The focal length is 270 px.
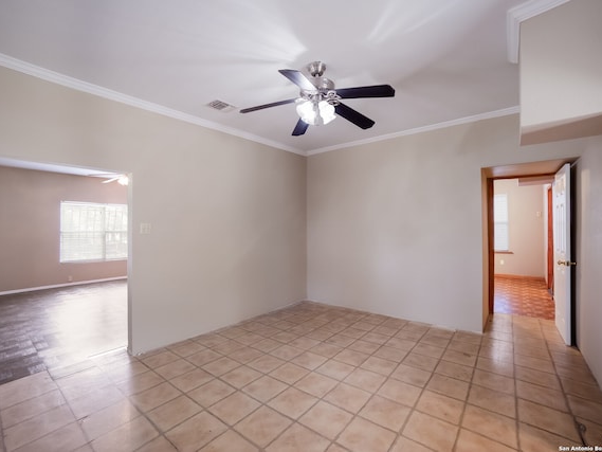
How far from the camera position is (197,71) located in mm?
2480

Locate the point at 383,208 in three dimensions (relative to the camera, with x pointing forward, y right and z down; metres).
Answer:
(4.18, 1.30, -0.28)

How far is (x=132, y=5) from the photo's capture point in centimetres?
175

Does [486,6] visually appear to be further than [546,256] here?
No

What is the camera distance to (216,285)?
3761 millimetres

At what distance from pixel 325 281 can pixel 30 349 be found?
3969 millimetres

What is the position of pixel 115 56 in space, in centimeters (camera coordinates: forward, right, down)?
(228, -151, -139)

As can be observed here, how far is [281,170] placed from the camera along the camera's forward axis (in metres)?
4.69

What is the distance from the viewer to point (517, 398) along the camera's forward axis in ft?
6.98

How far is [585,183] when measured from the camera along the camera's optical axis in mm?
2678

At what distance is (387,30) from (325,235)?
134 inches

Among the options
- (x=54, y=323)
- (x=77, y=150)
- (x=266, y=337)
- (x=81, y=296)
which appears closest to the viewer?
(x=77, y=150)

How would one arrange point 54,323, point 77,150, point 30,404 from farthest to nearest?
point 54,323, point 77,150, point 30,404

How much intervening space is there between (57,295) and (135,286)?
14.2 ft

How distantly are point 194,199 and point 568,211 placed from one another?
451cm

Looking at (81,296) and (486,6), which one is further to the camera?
(81,296)

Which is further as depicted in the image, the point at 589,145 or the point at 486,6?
the point at 589,145

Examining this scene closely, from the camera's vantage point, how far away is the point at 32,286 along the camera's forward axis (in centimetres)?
618

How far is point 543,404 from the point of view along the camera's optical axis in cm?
204

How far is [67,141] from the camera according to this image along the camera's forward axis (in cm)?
261

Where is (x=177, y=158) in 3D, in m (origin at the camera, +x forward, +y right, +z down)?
(3.38, -1.51, -0.83)

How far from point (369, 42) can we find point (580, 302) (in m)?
3.47

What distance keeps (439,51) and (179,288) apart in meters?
3.60
